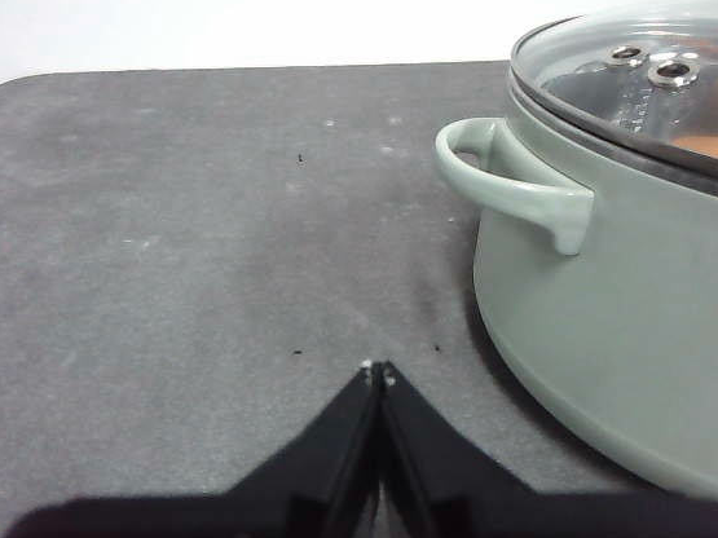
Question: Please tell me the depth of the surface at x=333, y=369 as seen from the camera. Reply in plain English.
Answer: Seen from the camera, the surface at x=333, y=369 lies at a depth of 293 millimetres.

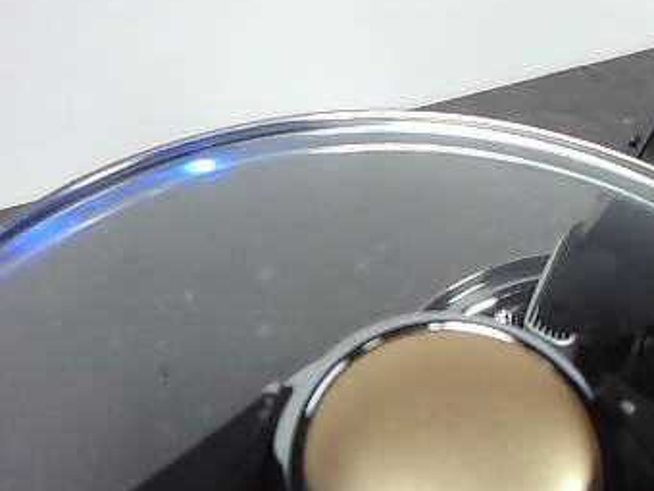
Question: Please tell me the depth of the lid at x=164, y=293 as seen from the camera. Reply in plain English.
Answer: Seen from the camera, the lid at x=164, y=293 lies at a depth of 199 millimetres.

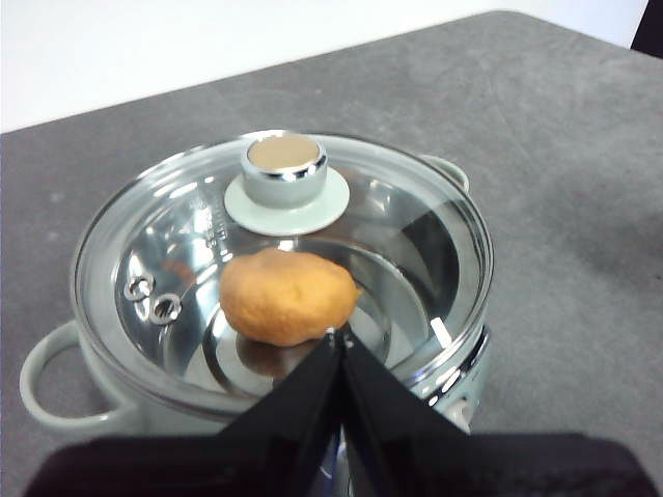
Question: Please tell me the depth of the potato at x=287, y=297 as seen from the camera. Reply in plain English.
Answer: Seen from the camera, the potato at x=287, y=297 lies at a depth of 245 millimetres.

